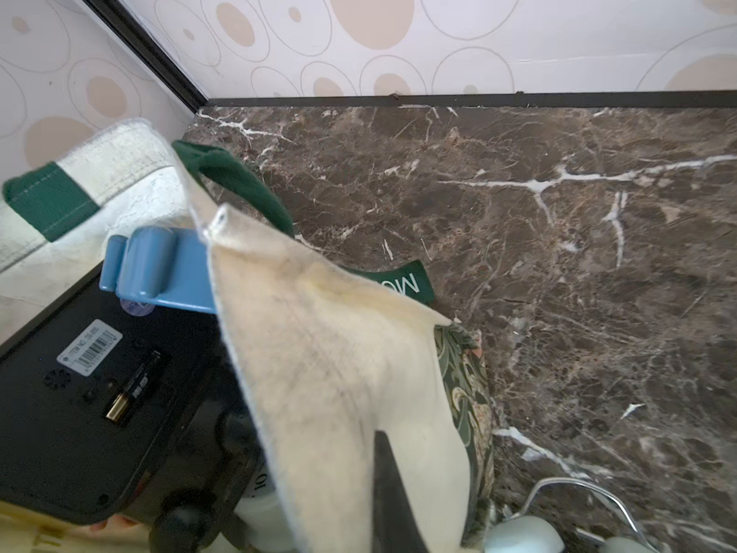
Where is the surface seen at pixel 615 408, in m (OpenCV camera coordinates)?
(0.185, 0.092, 0.236)

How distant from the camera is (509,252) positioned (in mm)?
300

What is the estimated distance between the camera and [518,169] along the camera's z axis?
32.6 centimetres

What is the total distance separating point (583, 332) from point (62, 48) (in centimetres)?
76.2

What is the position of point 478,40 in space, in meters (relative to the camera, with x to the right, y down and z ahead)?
(0.125, -0.250, 0.352)

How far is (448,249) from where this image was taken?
32.1 centimetres

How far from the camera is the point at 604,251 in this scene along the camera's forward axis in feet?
0.90

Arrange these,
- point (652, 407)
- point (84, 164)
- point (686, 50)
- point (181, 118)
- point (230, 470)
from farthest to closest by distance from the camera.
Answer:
point (181, 118), point (686, 50), point (652, 407), point (84, 164), point (230, 470)

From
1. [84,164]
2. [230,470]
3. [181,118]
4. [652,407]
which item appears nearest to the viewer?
[230,470]

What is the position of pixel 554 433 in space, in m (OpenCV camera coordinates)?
(0.144, 0.113, 0.242)

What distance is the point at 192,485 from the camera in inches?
3.17

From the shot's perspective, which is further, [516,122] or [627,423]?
[516,122]

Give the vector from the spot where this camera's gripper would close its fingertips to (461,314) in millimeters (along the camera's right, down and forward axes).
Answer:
(89, -17, 199)

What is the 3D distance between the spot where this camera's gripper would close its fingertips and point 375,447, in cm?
1.2

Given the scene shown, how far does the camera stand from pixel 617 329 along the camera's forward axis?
9.90 inches

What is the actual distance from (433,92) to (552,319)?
32.0 centimetres

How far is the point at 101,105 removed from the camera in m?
0.51

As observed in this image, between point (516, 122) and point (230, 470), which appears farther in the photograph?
point (516, 122)

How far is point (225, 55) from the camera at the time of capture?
513mm

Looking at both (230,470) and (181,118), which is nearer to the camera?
(230,470)

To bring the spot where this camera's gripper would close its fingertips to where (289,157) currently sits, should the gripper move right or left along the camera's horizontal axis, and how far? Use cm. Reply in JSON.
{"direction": "left", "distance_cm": 11.4}

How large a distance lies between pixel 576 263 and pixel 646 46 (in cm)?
21.5

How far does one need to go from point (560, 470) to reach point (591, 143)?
280mm

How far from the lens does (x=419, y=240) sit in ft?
1.10

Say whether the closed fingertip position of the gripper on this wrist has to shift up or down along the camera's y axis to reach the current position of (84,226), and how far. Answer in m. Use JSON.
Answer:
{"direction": "up", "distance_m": 0.073}

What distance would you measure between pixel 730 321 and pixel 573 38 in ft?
0.91

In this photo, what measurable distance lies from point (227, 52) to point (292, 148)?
0.21 m
